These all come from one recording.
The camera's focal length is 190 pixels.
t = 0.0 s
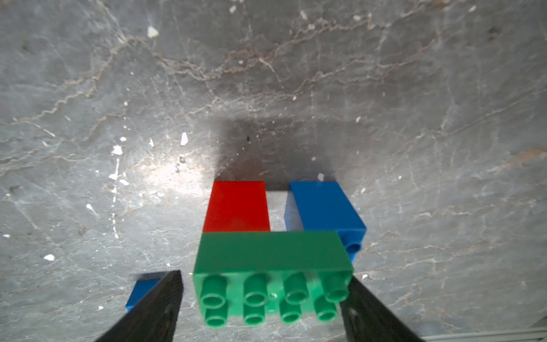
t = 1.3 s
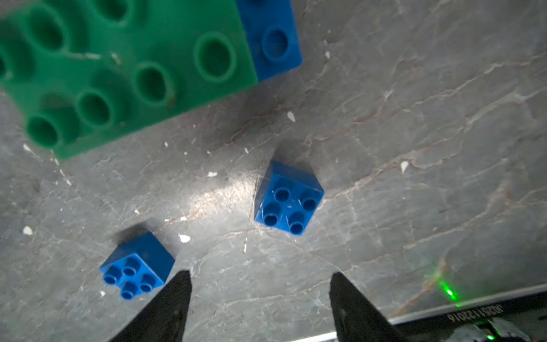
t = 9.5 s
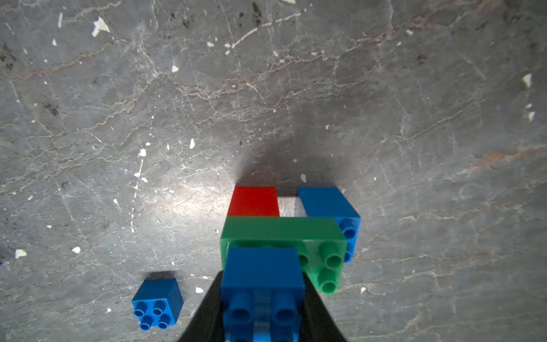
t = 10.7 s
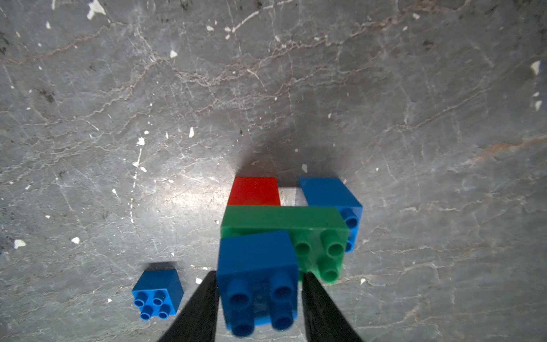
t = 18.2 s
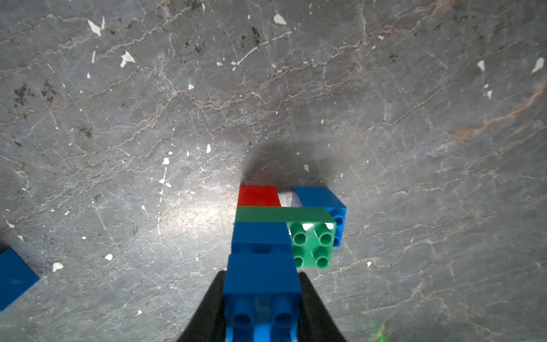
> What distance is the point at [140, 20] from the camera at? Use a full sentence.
Seen from the camera, the point at [140, 20] lies at a depth of 130 millimetres.
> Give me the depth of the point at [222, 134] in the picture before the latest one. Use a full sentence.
The camera sees the point at [222, 134] in the picture before the latest one at a depth of 135 millimetres.
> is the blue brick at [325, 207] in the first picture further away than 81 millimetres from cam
yes
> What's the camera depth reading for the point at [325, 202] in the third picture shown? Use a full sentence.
Looking through the camera, the point at [325, 202] in the third picture shown is about 132 millimetres away.
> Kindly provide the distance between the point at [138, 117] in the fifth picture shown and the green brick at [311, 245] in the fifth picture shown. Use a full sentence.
The 3D distance between the point at [138, 117] in the fifth picture shown and the green brick at [311, 245] in the fifth picture shown comes to 155 millimetres.
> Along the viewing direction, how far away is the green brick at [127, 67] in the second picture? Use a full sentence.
The z-distance from the camera to the green brick at [127, 67] in the second picture is 48 millimetres.
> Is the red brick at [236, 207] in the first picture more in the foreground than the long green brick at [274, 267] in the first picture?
no
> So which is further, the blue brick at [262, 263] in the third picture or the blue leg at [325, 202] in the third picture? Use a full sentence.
When the blue brick at [262, 263] in the third picture and the blue leg at [325, 202] in the third picture are compared by camera distance, the farther is the blue leg.
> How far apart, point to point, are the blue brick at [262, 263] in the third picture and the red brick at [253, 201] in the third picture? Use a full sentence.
A straight line from the blue brick at [262, 263] in the third picture to the red brick at [253, 201] in the third picture would be 54 millimetres long.
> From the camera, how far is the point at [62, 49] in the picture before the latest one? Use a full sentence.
The z-distance from the camera to the point at [62, 49] in the picture before the latest one is 117 millimetres.
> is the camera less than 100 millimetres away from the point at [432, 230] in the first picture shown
no
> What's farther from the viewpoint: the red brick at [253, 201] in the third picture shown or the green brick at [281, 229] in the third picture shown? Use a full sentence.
In terms of distance to the camera, between the red brick at [253, 201] in the third picture shown and the green brick at [281, 229] in the third picture shown the larger belongs to the red brick.
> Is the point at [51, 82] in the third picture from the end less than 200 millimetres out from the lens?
yes
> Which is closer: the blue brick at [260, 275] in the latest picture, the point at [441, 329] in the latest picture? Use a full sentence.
Between the blue brick at [260, 275] in the latest picture and the point at [441, 329] in the latest picture, the one closer to the camera is the blue brick at [260, 275] in the latest picture.
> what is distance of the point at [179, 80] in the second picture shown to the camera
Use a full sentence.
The distance between the lens and the point at [179, 80] in the second picture shown is 49 millimetres.
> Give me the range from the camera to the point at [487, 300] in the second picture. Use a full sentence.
The point at [487, 300] in the second picture lies at roughly 177 millimetres from the camera.
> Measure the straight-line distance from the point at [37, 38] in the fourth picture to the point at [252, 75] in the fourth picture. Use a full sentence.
The vector from the point at [37, 38] in the fourth picture to the point at [252, 75] in the fourth picture has a length of 130 millimetres.
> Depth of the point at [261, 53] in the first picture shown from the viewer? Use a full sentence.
The point at [261, 53] in the first picture shown sits 87 millimetres from the camera.
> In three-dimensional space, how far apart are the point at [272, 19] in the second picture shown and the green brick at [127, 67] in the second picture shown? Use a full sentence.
The real-world distance between the point at [272, 19] in the second picture shown and the green brick at [127, 67] in the second picture shown is approximately 46 millimetres.
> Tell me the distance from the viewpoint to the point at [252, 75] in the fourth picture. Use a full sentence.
The camera sees the point at [252, 75] in the fourth picture at a depth of 122 millimetres.
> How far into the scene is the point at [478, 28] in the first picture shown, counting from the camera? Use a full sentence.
The depth of the point at [478, 28] in the first picture shown is 88 millimetres.
